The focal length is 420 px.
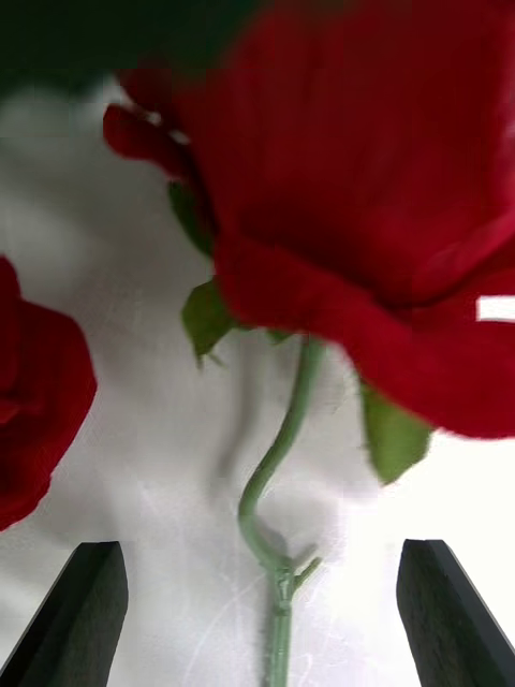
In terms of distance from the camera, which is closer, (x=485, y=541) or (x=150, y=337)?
(x=150, y=337)

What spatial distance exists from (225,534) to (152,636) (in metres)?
0.035

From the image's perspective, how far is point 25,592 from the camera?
106mm

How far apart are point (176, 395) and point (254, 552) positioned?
0.160ft

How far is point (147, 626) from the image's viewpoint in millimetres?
112

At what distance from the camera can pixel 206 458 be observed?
0.108 m

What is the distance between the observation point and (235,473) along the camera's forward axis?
109mm

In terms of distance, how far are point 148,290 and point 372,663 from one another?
12.6 cm

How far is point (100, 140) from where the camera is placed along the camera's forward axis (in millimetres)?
93

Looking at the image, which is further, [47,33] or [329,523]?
[329,523]

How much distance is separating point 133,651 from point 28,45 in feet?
0.489

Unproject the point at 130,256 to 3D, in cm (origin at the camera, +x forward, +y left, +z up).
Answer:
(9.8, 2.8, 2.1)

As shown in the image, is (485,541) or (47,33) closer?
(47,33)

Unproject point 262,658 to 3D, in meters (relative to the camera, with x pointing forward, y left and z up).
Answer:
(0.119, -0.003, -0.089)

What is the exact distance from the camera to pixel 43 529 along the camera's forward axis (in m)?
0.104

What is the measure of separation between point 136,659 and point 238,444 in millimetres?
67

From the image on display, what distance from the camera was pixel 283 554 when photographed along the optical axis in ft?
0.377

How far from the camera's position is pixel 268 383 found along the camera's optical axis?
107mm

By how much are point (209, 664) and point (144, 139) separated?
13.6 cm

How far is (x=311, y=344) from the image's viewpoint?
0.107 meters

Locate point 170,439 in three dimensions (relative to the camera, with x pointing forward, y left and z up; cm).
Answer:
(10.5, 2.0, -2.4)
